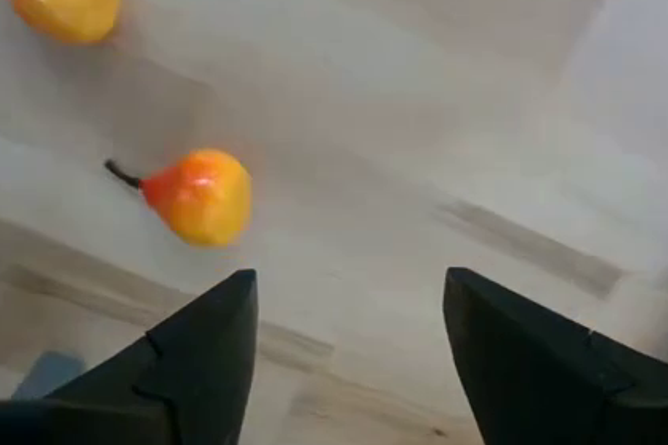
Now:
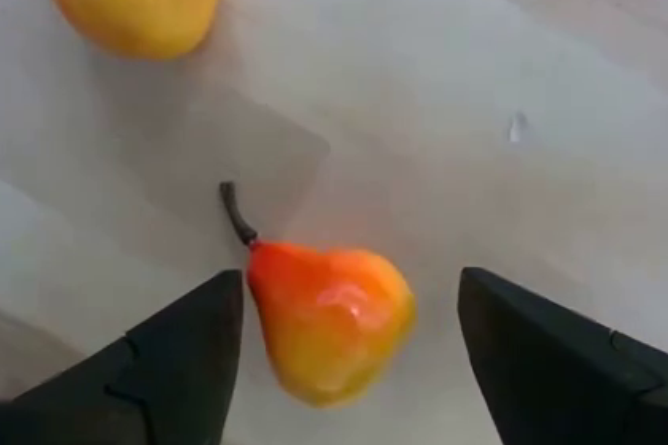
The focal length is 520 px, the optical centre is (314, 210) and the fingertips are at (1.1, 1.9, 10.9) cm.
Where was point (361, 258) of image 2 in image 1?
[209, 156]
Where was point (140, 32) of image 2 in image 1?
[75, 30]
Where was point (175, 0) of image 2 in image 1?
[94, 9]
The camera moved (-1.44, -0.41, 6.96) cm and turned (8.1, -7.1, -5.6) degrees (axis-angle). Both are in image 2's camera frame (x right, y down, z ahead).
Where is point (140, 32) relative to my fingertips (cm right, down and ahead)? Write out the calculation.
Match in image 1: (75, 30)
Lens distortion: small
Corrected for the turn = (75, 30) rotated by (-8.1, 7.1, 5.6) degrees = (170, 98)
Shift in y = 98 - 32 = 66 px
Pixels from centre = 98 - 210 = -112 px
Depth = (focal length × move down - pixels from centre × move ahead) / shift = (520 × (-0.41) - (-112) × 6.96) / 66 = (-213.2 - (-779.52)) / 66 = 566.32 / 66 = 8.6 cm
Right of the camera = (x - centre x) × depth / focal length = (140 - 314) × 8.6 / 520 = -2.9 cm
Down from the camera = (y - centre y) × depth / focal length = (32 - 210) × 8.6 / 520 = -2.9 cm
Offset = (right, down, depth) - fingertips = (-2.9, -2.9, 8.6) - (1.1, 1.9, 10.9) = (-4.0, -4.8, -2.3) cm
Would the fingertips close on that exact spot? no
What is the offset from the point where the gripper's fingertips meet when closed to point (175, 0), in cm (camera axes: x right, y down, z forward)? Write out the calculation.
Match in image 1: (94, 9)
Lens distortion: small
Corrected for the turn = (94, 9) rotated by (-8.1, 7.1, 5.6) degrees = (189, 80)
Shift in y = 80 - 0 = 80 px
Pixels from centre = 80 - 210 = -130 px
Depth = (focal length × move down - pixels from centre × move ahead) / shift = (520 × (-0.41) - (-130) × 6.96) / 80 = (-213.2 - (-904.8)) / 80 = 691.6 / 80 = 8.6 cm
Right of the camera = (x - centre x) × depth / focal length = (175 - 314) × 8.6 / 520 = -2.3 cm
Down from the camera = (y - centre y) × depth / focal length = (0 - 210) × 8.6 / 520 = -3.5 cm
Offset = (right, down, depth) - fingertips = (-2.3, -3.5, 8.6) - (1.1, 1.9, 10.9) = (-3.4, -5.4, -2.3) cm
Would the fingertips close on that exact spot? no
